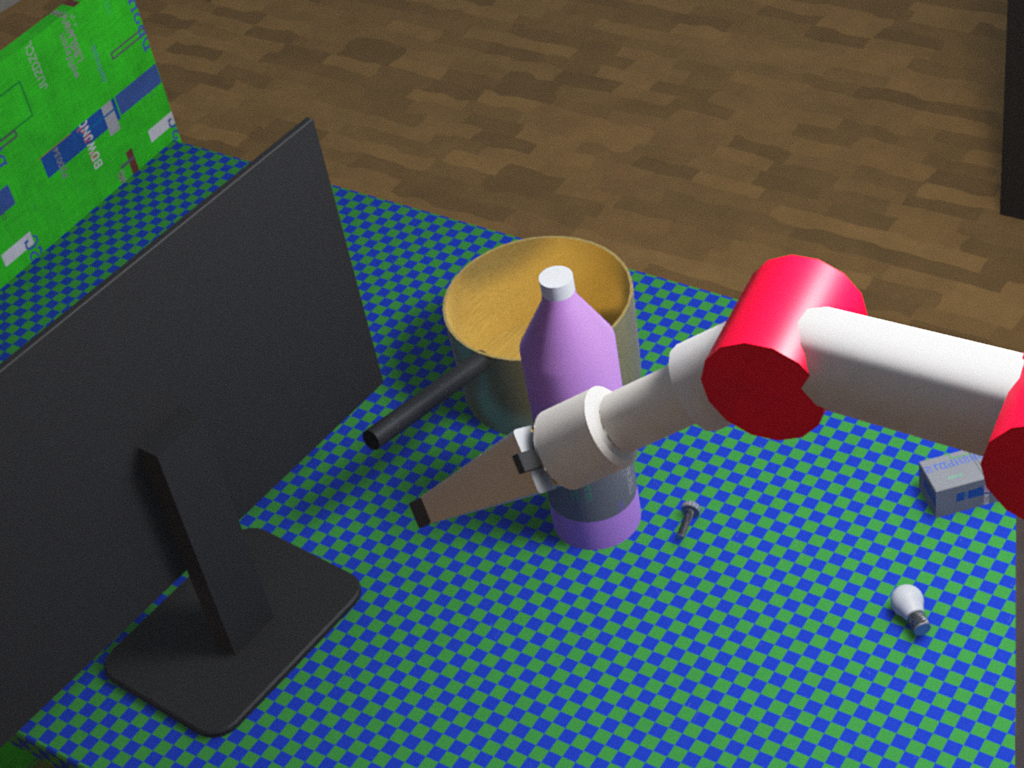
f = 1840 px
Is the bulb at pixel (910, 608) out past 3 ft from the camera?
yes
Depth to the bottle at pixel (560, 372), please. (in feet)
approximately 5.4 ft
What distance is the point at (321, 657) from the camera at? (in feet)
approximately 5.7 ft
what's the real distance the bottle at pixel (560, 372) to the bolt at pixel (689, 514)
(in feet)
approximately 0.8 ft
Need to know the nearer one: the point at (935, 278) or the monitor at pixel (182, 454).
the monitor at pixel (182, 454)
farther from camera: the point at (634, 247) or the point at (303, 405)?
the point at (634, 247)
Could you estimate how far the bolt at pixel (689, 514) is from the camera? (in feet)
approximately 5.9 ft
